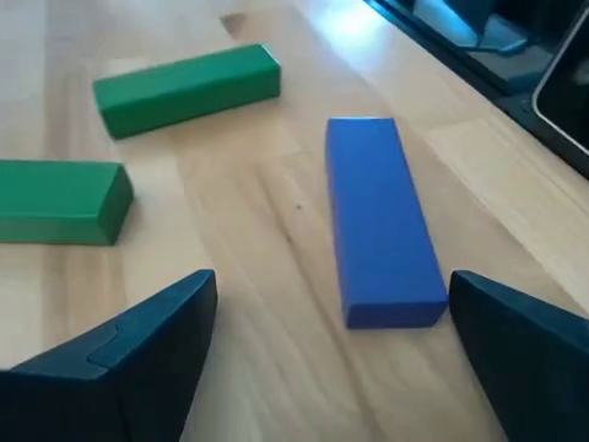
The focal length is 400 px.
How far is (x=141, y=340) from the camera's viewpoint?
6.8cm

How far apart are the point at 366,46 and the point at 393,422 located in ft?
0.614

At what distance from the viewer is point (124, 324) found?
0.074 m

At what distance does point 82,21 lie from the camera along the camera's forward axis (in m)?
0.232

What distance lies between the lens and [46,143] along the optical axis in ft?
0.517

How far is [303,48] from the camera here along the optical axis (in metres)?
0.211

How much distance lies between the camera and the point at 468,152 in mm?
156

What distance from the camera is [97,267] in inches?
4.69

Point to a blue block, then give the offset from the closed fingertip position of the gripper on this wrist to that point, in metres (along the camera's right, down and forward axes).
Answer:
(382,221), offset (0.015, -0.020, 0.005)

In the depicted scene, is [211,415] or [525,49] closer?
[211,415]

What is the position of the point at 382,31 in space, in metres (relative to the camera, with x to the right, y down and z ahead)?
(0.050, -0.107, 0.225)

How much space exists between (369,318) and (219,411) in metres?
0.043

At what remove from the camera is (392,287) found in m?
0.100

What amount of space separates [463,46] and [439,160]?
98 millimetres

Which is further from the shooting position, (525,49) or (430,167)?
(525,49)

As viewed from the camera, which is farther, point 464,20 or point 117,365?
point 464,20

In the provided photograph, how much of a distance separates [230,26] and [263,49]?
0.068 meters

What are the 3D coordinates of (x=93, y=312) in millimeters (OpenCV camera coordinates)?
(-56, 25, 109)
